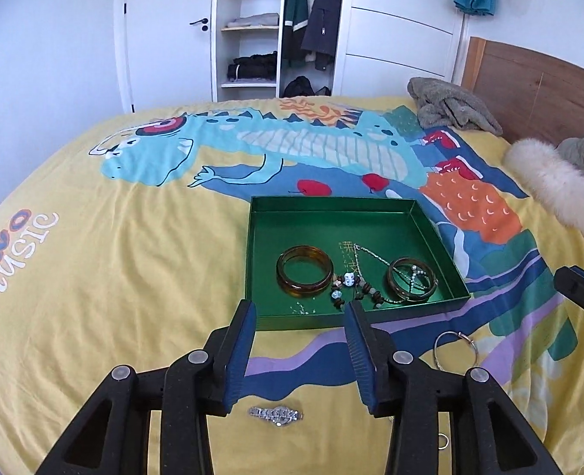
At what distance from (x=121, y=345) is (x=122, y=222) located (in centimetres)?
23.9

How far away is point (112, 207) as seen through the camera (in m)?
0.442

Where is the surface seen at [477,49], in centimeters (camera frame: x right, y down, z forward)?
(92.6, -95.7, 83.3)

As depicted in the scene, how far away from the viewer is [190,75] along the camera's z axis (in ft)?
5.829

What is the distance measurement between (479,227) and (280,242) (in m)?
0.376

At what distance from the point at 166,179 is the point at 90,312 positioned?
32.8cm

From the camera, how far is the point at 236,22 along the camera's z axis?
3.968ft

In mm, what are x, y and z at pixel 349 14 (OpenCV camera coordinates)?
(301, -1210, 1037)

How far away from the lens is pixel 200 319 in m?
0.303

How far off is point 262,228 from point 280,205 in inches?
2.04

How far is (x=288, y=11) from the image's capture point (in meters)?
1.113

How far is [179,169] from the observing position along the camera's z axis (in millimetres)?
554

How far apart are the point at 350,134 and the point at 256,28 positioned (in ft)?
3.617

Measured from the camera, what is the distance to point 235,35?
1.433 m

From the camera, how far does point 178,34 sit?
1518mm

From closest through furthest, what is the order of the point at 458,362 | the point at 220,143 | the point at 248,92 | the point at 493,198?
the point at 458,362 → the point at 493,198 → the point at 220,143 → the point at 248,92

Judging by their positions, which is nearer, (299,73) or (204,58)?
(299,73)

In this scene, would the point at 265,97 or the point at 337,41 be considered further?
the point at 265,97

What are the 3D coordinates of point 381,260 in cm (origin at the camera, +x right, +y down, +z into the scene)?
(13.4, 3.5, 38.3)

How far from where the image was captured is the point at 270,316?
0.909ft

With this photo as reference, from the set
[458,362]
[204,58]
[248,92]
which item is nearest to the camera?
[458,362]

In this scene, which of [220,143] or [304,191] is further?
[220,143]

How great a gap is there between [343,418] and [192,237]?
334 mm
